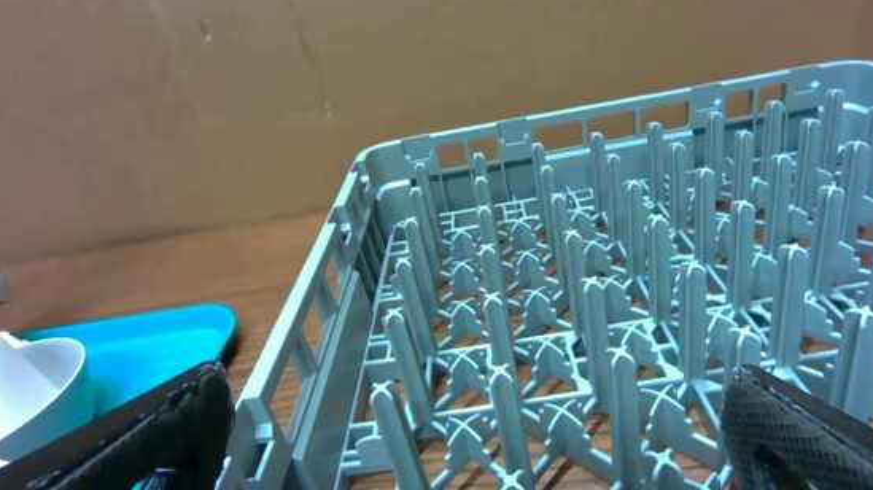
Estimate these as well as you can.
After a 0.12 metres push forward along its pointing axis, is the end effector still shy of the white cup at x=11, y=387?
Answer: Yep
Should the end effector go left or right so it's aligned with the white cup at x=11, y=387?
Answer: Left
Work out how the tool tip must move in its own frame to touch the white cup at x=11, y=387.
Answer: Left by 0.301 metres, then down by 0.176 metres, then forward by 0.177 metres
